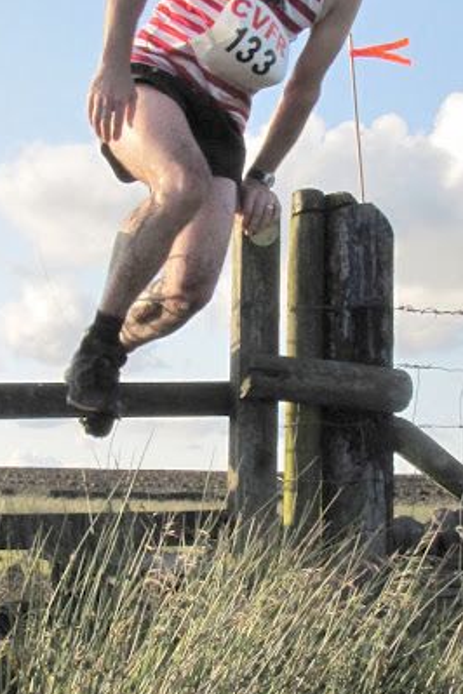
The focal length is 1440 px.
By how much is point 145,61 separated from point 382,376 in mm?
1653

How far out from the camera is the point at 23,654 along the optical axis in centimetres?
368

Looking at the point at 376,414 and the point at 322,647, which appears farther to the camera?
the point at 376,414

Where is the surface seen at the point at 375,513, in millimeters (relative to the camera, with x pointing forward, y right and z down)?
(5882, 583, 678)

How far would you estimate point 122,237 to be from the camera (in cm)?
488

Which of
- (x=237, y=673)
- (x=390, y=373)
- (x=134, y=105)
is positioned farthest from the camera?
(x=390, y=373)

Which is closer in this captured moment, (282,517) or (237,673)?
(237,673)

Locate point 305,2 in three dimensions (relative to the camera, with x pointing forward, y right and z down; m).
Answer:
(5.15, 0.27, -1.24)

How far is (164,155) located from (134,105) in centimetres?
20

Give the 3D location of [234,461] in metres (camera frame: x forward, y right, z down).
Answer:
(5.87, 0.01, 0.47)

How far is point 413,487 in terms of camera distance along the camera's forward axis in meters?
18.8

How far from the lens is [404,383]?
5.90m

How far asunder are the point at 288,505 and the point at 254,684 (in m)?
2.48

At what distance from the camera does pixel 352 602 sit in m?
4.15

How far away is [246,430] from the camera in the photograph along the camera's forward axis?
5834 millimetres

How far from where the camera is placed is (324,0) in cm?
529

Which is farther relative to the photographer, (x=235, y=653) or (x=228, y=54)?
(x=228, y=54)

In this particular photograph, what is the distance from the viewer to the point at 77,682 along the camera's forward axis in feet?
11.3

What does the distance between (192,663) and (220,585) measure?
30.6 inches

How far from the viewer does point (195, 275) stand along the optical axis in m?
5.01

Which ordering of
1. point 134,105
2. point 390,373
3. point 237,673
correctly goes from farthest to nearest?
1. point 390,373
2. point 134,105
3. point 237,673

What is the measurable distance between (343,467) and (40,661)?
2.55 m

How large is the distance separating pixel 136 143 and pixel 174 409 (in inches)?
51.7
